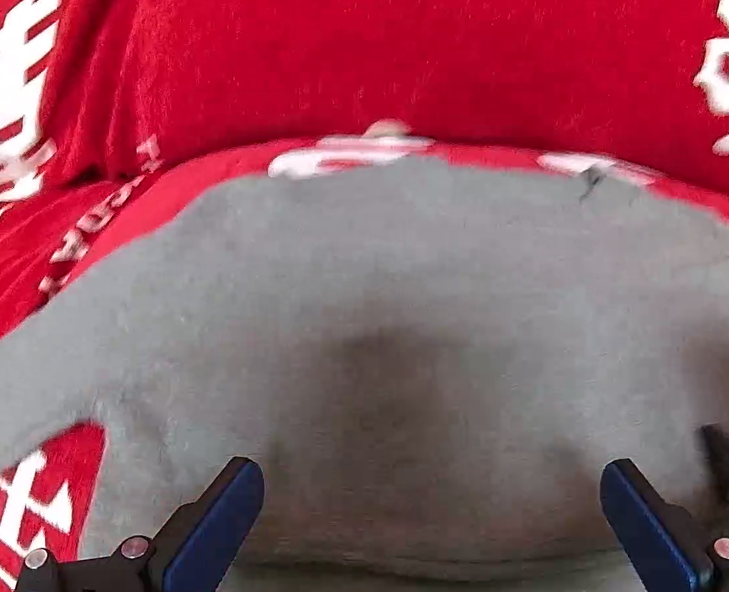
Prompt: How much further away from here is the point at column 485, row 72 than the point at column 687, row 312? Give it in centimeters. Answer in JSON.
Response: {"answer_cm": 9.7}

Prompt: How distant is the point at column 493, row 151 from the point at column 251, row 17? Give it in centimeters. Answer in JSON.
Response: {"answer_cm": 22.6}

Prompt: Depth reading at the point at column 698, row 267? Give it in centimeters. Answer in JSON.
Response: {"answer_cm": 18.9}

